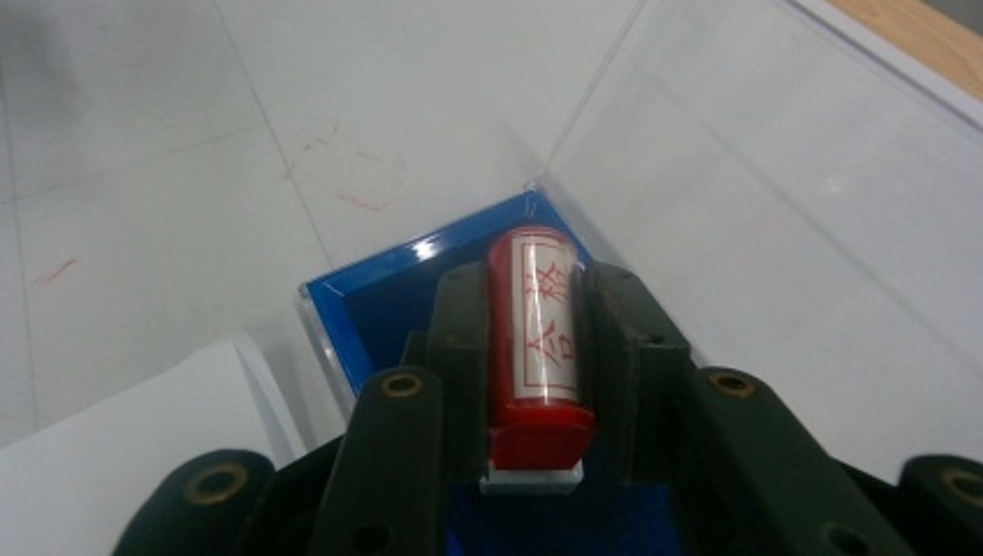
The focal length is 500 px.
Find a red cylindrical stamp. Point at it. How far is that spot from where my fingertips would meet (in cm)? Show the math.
Where the fingertips would meet: at (530, 316), depth ≈ 11.2 cm
Red cylindrical stamp: at (541, 418), depth ≈ 8.2 cm
Forward = object depth - fingertip depth = 8.2 - 11.2 = -3.0 cm
Right of the fingertips ≈ -0.1 cm
Down from the fingertips ≈ 1.4 cm
Straight-line distance = √(forward² + right² + down²) = √((-3.0)² + (-0.1)² + 1.4²) = 3.3 cm
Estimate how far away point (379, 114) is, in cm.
21.4
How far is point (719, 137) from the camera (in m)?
0.216
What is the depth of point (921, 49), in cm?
29.1
